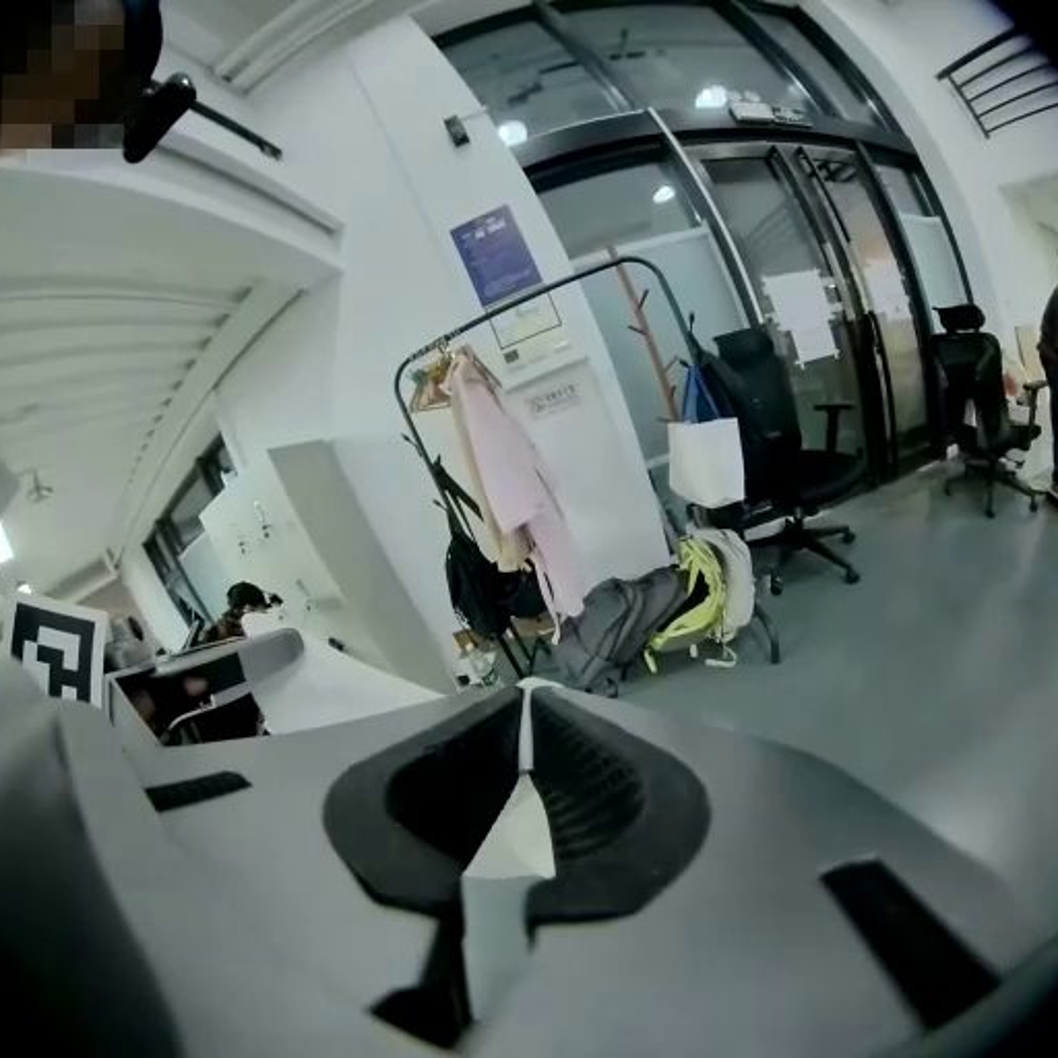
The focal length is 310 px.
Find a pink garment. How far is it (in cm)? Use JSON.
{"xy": [515, 480], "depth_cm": 92.3}
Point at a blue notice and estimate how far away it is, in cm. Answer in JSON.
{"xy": [499, 259], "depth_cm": 115.4}
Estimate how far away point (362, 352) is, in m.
1.389
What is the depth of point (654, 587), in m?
1.165
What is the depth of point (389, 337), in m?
1.349
